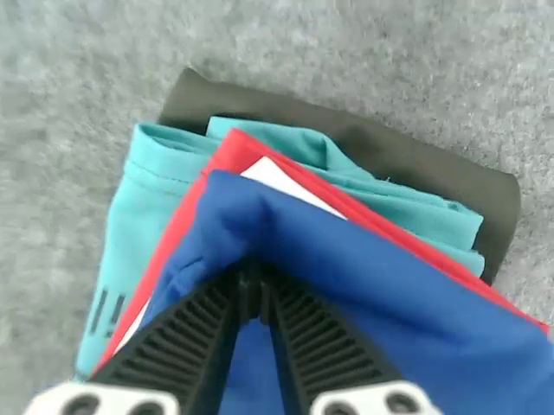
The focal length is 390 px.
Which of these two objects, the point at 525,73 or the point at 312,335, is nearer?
the point at 312,335

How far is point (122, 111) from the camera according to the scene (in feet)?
0.52

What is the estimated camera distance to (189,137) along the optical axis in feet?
0.45

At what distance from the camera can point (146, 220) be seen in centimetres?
13.6

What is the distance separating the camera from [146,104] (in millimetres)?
159

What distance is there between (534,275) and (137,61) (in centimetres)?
21.8

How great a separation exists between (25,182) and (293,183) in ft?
0.36

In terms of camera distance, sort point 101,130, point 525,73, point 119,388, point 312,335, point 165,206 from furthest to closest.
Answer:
point 525,73
point 101,130
point 165,206
point 312,335
point 119,388

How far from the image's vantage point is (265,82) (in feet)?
0.55

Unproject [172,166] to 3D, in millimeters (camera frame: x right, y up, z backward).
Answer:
(-38, 14, -130)

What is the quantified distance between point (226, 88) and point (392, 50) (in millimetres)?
79

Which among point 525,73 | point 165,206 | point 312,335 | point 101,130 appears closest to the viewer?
point 312,335

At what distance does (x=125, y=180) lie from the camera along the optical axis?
135mm

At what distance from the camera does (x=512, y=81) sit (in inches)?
7.39

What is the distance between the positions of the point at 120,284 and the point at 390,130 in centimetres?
12.7

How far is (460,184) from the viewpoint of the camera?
166mm

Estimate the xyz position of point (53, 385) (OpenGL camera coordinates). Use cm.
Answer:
(-10.1, -7.7, -16.9)

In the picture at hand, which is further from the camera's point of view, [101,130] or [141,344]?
[101,130]

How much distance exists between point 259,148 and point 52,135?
90 mm

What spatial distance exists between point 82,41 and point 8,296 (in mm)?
108

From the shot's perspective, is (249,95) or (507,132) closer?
(249,95)

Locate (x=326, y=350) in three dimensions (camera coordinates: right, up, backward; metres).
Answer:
(0.009, -0.033, -0.091)

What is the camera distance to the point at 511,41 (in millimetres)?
185
